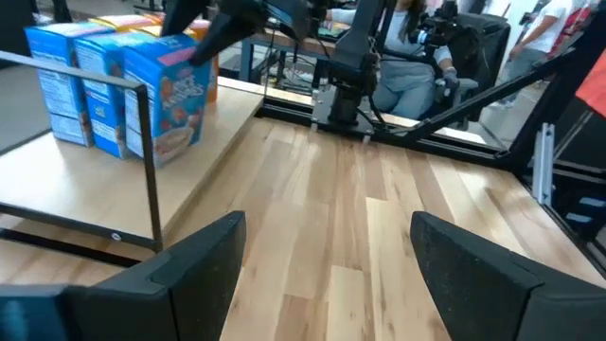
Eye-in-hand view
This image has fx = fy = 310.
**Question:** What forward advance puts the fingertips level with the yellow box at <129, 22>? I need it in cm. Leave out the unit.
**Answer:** 32.1

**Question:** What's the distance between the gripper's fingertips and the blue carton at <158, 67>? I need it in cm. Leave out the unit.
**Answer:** 25.8

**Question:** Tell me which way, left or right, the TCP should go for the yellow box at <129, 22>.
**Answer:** left

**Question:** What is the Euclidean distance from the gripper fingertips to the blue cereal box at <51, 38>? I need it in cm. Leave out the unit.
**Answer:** 34.4

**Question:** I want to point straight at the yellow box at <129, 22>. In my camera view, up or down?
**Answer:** up

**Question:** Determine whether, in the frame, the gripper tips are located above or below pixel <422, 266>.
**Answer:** above

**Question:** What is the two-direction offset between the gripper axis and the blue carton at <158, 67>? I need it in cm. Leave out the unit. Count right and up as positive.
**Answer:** (-14.8, 5.1)

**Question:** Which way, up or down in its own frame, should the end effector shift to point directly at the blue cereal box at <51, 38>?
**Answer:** up

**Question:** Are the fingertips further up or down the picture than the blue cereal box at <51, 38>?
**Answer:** down

